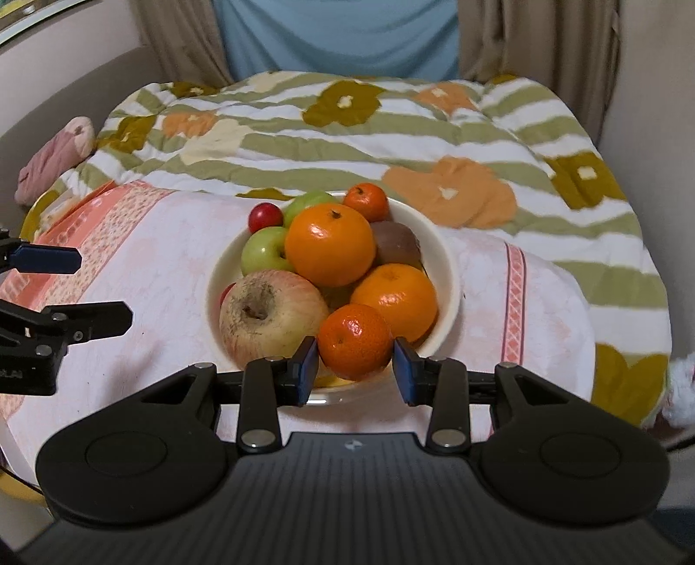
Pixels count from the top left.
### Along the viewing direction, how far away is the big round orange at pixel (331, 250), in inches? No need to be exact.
8 in.

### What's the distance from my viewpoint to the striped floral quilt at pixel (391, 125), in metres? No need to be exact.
0.75 m.

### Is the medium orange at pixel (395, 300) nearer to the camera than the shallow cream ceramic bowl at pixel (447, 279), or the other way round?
The medium orange.

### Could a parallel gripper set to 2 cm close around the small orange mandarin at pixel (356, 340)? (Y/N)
N.

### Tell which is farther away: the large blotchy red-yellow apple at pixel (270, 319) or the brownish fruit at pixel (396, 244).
The brownish fruit.

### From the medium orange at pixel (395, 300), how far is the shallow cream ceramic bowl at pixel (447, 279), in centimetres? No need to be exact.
6 cm.

